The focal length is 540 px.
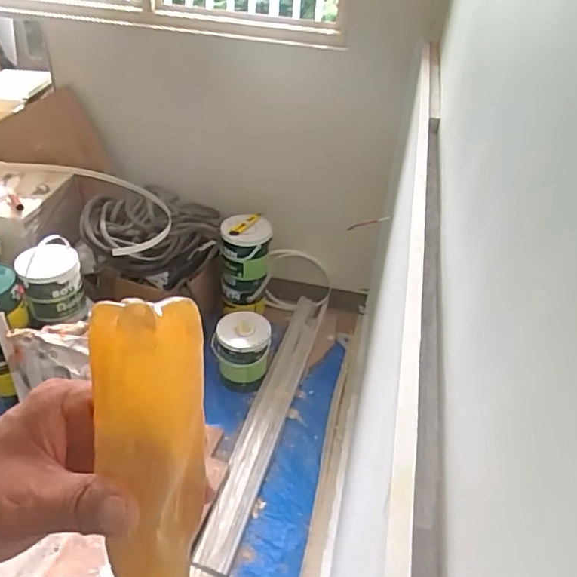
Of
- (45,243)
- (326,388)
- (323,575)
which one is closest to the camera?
(323,575)

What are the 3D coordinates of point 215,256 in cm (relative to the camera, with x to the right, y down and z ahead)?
(-26.2, -11.6, 194.7)

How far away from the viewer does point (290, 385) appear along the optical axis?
185.4 centimetres

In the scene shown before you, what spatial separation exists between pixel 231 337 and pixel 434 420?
1.283 metres

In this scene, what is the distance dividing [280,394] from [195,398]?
5.255 feet

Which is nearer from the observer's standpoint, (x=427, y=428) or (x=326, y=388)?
(x=427, y=428)

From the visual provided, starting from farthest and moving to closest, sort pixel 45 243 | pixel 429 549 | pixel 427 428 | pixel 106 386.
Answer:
pixel 45 243
pixel 427 428
pixel 429 549
pixel 106 386

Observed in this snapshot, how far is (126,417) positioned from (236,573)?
132.9 cm

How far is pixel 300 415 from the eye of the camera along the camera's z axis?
5.832ft

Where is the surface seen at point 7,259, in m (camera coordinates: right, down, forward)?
(-0.883, -0.092, 1.713)

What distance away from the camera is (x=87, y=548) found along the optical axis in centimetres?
132.5

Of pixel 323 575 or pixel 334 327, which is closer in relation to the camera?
pixel 323 575

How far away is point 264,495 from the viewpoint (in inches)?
61.30

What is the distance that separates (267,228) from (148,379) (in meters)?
1.650

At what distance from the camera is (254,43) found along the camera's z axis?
158.5 cm

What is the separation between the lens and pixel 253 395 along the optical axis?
1819 millimetres

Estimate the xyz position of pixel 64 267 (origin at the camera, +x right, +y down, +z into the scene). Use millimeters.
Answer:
(-686, -65, 1668)

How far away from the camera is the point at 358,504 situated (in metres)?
1.544

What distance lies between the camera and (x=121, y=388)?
0.237m

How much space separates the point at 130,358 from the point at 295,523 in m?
1.408

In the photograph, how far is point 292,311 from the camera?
213.2 cm

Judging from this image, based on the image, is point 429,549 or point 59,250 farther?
point 59,250

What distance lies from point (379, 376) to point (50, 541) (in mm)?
1097
